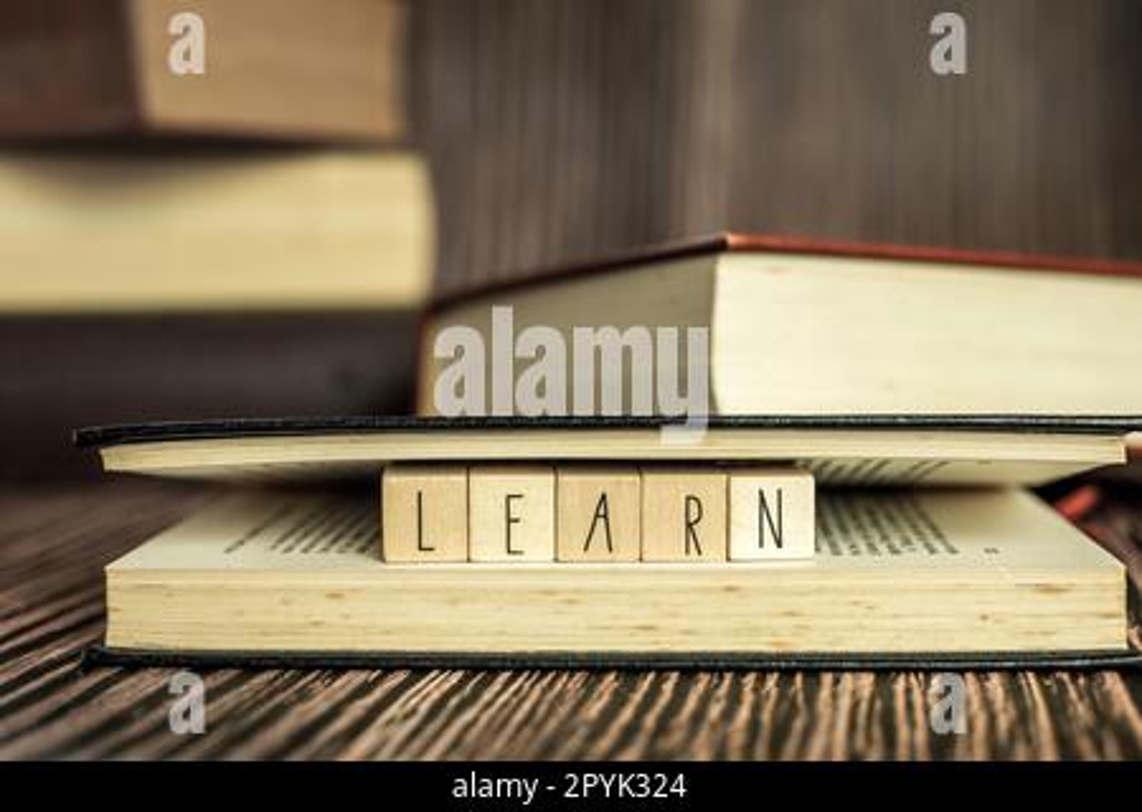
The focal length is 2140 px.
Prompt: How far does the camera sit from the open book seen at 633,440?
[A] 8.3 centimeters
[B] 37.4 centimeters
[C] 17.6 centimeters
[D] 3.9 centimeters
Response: [B]

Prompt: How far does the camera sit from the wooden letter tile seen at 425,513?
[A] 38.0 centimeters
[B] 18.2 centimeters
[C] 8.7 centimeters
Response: [A]

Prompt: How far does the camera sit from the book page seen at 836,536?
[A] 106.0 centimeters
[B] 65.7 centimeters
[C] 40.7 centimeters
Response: [C]

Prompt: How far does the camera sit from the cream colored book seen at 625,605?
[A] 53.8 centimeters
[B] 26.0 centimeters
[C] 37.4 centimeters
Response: [C]

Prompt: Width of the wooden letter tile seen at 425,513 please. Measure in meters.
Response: 0.015 meters

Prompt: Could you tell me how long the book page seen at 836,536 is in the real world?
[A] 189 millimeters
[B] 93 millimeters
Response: [A]

